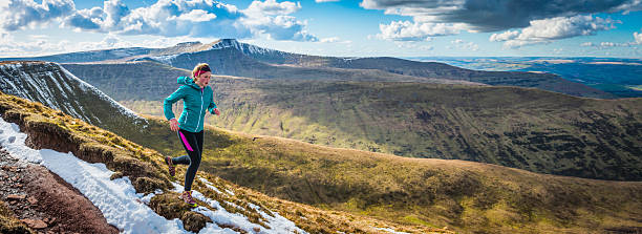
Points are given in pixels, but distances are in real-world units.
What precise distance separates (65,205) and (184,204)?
128 inches

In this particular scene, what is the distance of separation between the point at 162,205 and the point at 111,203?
4.95ft

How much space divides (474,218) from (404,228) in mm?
47505

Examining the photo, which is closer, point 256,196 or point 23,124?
point 23,124

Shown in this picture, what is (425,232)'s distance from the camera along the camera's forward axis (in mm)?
33188

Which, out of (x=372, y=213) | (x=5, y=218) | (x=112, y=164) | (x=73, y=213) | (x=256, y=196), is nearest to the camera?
(x=5, y=218)

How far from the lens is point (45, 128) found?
41.4 feet

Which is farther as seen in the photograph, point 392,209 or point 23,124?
point 392,209

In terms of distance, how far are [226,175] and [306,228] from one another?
6451 centimetres

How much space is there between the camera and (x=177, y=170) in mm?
17438

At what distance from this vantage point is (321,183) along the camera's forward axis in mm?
78188

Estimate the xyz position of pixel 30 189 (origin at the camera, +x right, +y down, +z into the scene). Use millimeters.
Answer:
(-9027, 2253, 9328)

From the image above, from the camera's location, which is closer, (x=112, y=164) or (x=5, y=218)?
(x=5, y=218)

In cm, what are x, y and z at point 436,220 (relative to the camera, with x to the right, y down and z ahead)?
(2632, 2358, 6806)

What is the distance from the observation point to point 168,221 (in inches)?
383

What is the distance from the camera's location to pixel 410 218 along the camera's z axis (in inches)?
2662

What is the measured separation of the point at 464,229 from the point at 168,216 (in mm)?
69936

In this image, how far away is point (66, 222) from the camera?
8.51 metres

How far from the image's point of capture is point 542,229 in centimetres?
6856

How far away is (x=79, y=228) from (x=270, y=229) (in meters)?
6.78

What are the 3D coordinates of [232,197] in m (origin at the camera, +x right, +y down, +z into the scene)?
(-4.69, 4.27, 15.85)

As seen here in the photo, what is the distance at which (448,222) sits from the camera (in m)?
67.7

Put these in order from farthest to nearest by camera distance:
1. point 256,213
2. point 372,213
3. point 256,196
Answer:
point 372,213 → point 256,196 → point 256,213
